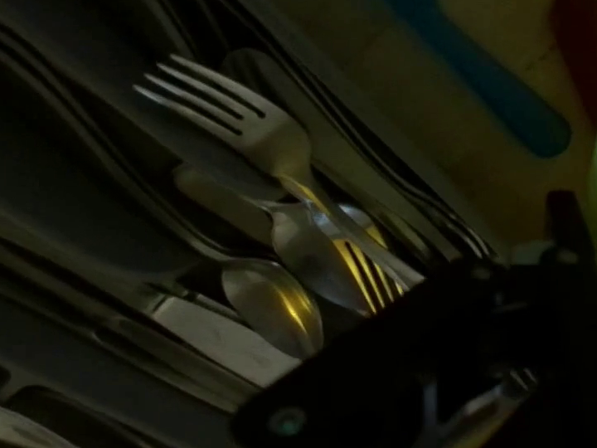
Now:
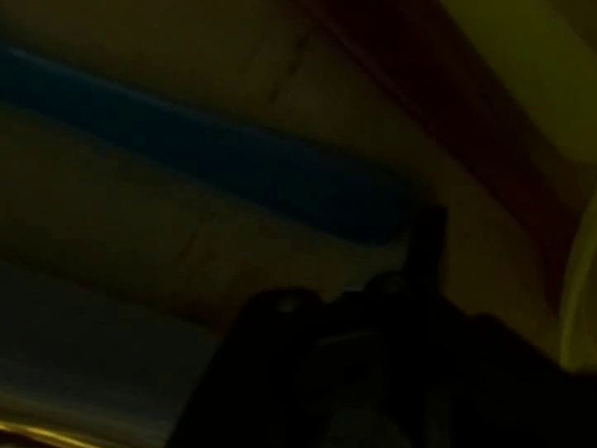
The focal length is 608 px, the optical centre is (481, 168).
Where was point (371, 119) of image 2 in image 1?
[566, 92]
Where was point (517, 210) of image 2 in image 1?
out of view
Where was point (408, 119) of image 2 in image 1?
[582, 97]
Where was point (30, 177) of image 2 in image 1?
[404, 76]
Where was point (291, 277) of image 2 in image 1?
[489, 164]
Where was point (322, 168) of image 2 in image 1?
[535, 110]
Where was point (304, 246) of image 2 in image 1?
[504, 149]
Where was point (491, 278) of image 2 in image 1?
[583, 195]
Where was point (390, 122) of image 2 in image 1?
[574, 96]
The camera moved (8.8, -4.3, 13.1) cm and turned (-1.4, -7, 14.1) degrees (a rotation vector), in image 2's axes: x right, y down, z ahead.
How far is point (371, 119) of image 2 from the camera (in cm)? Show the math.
Match in image 1: (566, 92)
Lens distortion: small
Without the rotation = (566, 92) rotated by (1.4, 7, -14.1) degrees = (619, 47)
Shift in x = 619 - 371 = 248 px
Pixels from centre = 619 - 481 = 138 px
Depth = (focal length * move right - pixels from centre * move ahead) / shift = (608 * 8.8 - 138 * 13.1) / 248 = (5350.4 - 1807.8) / 248 = 3542.6 / 248 = 14.3 cm
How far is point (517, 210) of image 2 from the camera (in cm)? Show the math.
Match in image 1: out of view, so can't triangulate
Depth by eye ≈ 16.4 cm
